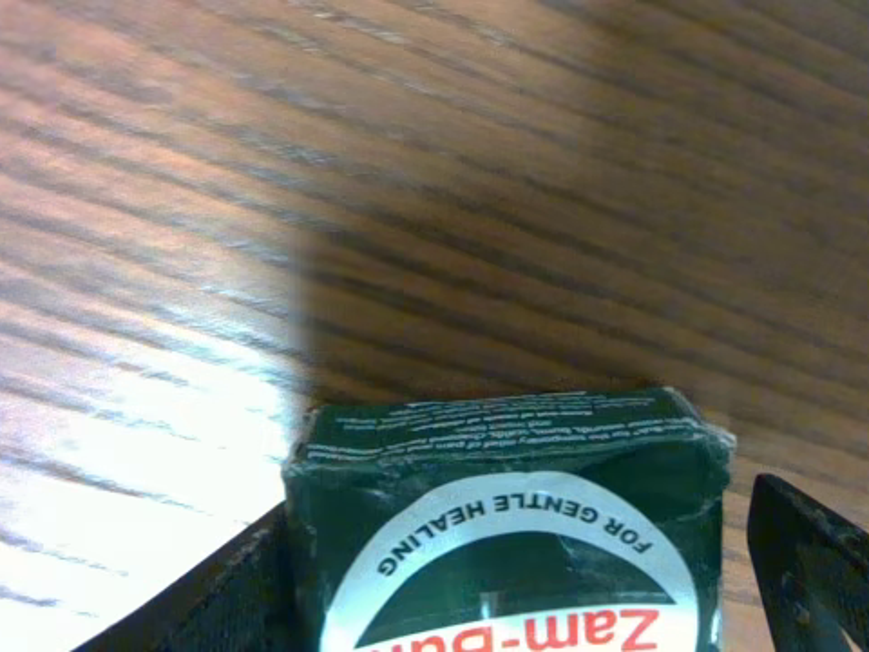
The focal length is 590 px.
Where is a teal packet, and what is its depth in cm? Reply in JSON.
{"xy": [506, 518], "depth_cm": 7.6}
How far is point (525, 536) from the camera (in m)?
0.077
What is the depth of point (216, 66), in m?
0.089
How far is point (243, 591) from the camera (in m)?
0.067
